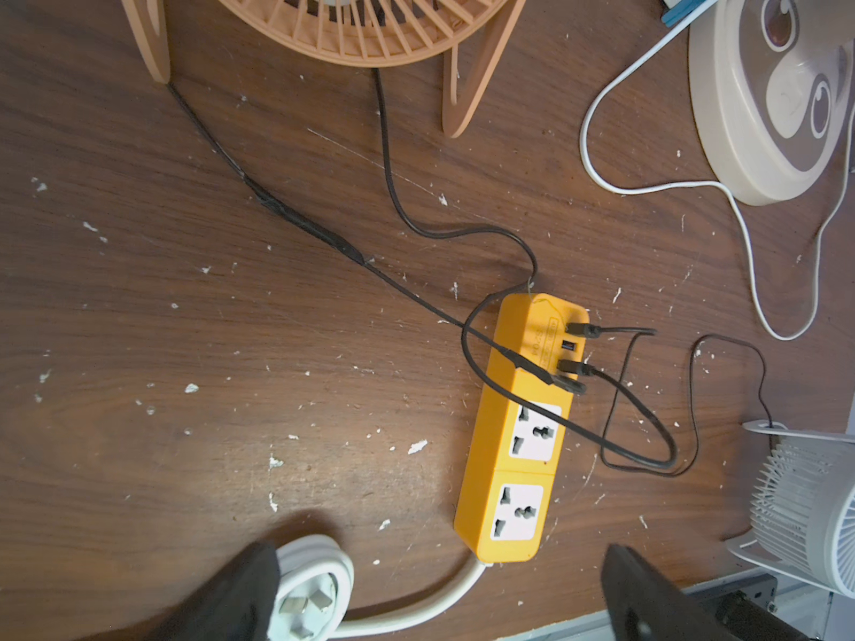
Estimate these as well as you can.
Operator: Exchanging the white fan at (837,497) with the orange-yellow power strip, does the orange-yellow power strip travel toward the image's left or right side?
Robot: right
Operator: Trimming the image upward from its lower edge, which of the white fan at (837,497) or the orange fan at (346,32) is the last to be trimmed off?
Robot: the orange fan
Operator: Suppose a fan blew on the white fan at (837,497) from the side that faces the centre of the picture. Which way would it get pushed, right or left?
Robot: right
Operator: If I slice the image with a vertical cut through the gripper, which piece, left or right, would contain the orange-yellow power strip?
Robot: right
Operator: Pulled directly away from the camera, would the orange-yellow power strip lead the way ahead of the orange fan at (346,32)?
Robot: yes
Operator: Rejecting the object shown lower in the frame, which of the orange-yellow power strip or the orange fan at (346,32) would be chosen?
Robot: the orange fan
